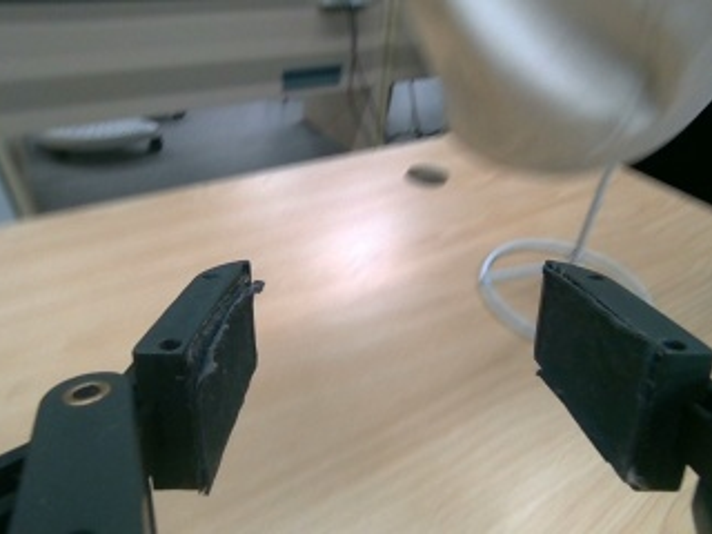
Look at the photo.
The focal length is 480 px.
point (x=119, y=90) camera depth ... 48.1 in
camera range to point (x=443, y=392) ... 12.2 in
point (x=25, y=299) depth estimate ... 13.7 in
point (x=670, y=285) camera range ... 16.6 in
